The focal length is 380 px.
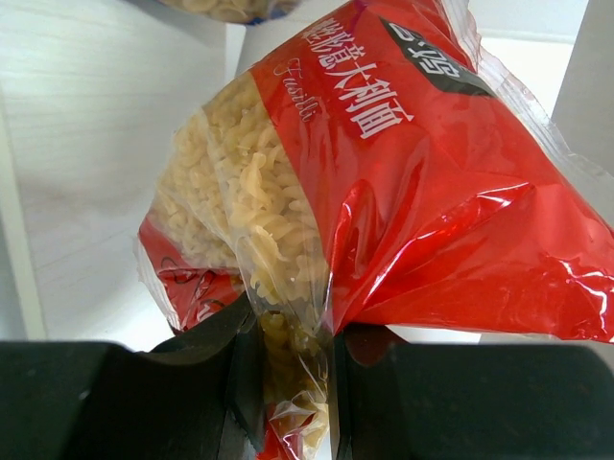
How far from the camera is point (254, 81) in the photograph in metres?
0.124

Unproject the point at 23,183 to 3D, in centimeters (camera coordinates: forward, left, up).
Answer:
(19.2, 15.0, 2.3)

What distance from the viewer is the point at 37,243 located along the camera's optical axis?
205 millimetres

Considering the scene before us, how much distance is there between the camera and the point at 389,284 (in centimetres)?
8.9

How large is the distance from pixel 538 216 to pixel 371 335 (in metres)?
0.052

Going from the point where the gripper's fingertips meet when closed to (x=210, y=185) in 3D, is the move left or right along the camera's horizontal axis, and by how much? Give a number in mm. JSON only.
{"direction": "left", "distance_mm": 28}

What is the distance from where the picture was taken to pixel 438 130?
0.327 feet

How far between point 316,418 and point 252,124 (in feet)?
0.292

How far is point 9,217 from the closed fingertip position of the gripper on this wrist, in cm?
15.8

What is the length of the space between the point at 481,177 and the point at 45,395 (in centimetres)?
9.1

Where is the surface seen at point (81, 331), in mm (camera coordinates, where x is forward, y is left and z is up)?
(248, 156, -69)

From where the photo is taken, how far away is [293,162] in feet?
0.351

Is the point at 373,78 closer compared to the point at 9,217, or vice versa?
the point at 373,78

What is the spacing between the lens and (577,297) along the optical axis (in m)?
0.092

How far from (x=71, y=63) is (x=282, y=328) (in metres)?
0.198

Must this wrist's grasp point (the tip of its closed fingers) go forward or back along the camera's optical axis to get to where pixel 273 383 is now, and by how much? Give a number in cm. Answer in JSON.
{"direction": "back", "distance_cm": 4.8}

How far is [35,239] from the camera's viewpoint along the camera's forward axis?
20.4cm

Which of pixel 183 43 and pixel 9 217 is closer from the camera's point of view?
pixel 9 217

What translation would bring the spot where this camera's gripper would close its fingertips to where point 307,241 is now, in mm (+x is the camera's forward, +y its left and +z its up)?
(-52, -4, 15)

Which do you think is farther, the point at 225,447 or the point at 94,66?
the point at 94,66

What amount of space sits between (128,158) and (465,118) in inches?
9.01

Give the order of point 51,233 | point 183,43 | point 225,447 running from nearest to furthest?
point 225,447
point 51,233
point 183,43

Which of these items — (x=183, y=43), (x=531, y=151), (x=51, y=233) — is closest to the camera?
(x=531, y=151)

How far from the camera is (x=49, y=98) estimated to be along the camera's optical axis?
0.638 ft

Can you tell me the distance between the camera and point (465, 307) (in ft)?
0.299

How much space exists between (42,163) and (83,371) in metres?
0.213

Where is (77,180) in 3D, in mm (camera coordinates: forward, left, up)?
(220, 141, 28)
